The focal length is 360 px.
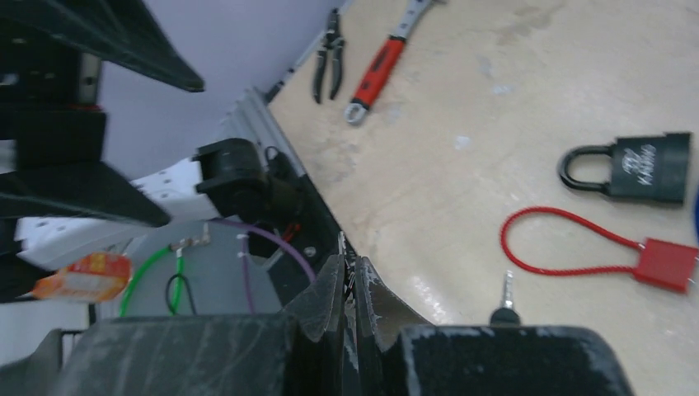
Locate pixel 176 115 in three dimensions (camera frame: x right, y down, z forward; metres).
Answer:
(-0.327, -0.160, 0.648)

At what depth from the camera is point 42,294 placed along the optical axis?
64.1cm

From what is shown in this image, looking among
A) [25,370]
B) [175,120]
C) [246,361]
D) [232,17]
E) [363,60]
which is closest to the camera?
[246,361]

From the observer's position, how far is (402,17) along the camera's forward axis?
492 mm

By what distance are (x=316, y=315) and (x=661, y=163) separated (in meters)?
0.31

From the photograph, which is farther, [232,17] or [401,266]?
[232,17]

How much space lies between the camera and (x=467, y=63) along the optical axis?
0.42 m

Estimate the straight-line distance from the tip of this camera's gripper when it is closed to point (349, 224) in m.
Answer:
0.31

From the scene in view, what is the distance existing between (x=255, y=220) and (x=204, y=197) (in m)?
0.07

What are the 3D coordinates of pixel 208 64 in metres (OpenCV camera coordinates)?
(-0.254, -0.239, 0.615)

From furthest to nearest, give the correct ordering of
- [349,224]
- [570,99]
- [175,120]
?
[175,120], [349,224], [570,99]

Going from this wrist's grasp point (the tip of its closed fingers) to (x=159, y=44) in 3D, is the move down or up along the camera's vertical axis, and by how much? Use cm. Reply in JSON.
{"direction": "up", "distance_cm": 11.2}

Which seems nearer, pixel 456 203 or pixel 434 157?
pixel 456 203

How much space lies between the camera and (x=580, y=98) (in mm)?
339

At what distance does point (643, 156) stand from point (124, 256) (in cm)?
87.0

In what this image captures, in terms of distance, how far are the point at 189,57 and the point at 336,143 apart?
1.002ft

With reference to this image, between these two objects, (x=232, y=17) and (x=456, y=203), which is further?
(x=232, y=17)

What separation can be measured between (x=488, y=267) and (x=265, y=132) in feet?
1.42

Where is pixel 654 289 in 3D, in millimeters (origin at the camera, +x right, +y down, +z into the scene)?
(228, 67, 271)

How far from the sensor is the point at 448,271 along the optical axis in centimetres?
36.9

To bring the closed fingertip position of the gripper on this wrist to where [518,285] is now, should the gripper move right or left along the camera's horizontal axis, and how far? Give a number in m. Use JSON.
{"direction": "right", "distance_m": 0.151}

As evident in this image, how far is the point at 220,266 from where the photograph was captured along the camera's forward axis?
22.72 inches

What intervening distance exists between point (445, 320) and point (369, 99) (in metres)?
0.29

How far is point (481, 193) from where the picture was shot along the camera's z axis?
1.217 feet

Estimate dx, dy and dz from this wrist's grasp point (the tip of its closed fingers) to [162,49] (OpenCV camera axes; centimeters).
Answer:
(-10.3, -10.9, 4.3)

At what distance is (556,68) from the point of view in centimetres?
36.1

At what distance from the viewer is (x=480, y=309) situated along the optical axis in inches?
13.38
